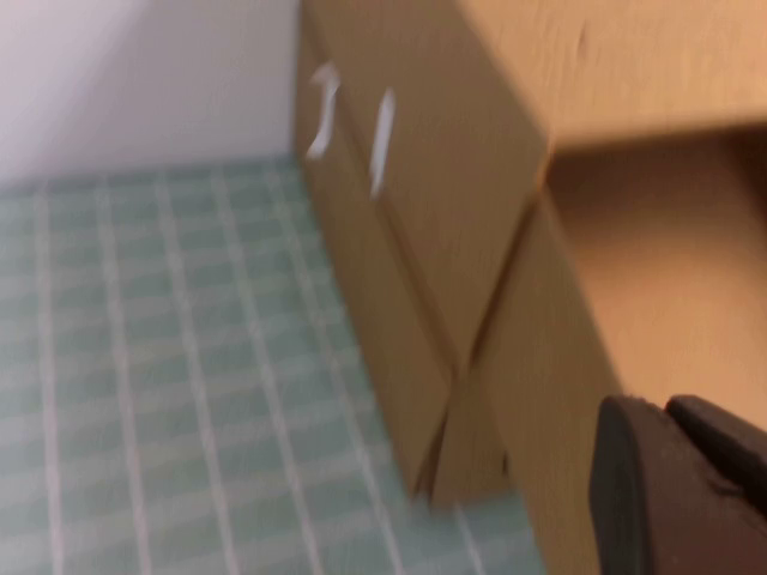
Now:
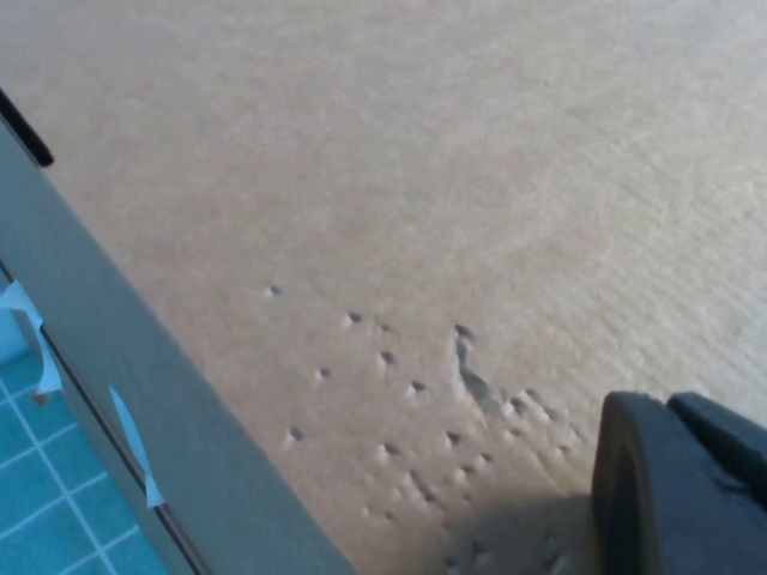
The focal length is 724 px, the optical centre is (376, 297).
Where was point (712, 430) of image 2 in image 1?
on the gripper
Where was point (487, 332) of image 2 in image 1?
[613, 45]
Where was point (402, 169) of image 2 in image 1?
out of view
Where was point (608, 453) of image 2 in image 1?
on the gripper
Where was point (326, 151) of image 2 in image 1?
out of view
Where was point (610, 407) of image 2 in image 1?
on the gripper
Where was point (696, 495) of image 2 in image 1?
on the gripper
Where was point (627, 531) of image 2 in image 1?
on the gripper
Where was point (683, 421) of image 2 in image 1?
on the gripper
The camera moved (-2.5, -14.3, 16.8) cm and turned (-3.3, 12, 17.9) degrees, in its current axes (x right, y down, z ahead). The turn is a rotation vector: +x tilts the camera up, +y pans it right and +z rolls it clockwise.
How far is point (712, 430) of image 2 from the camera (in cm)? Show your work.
Match in image 1: it moves with the camera, so can't triangulate
Estimated depth ≈ 9.9 cm
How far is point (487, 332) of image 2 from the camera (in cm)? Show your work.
Match in image 1: (613, 45)
Lens distortion: small
With the camera's turn undone = (613, 45) rotated by (3.3, -12, -17.9) degrees = (367, -30)
Shift in y = -30 - 332 = -362 px
Pixels from centre = -30 - 297 = -327 px
Depth = (focal length × move down - pixels from centre × move ahead) / shift = (724 × (-14.3) - (-327) × 16.8) / (-362) = (-10353.2 - (-5493.6)) / (-362) = -4859.6 / (-362) = 13.4 cm
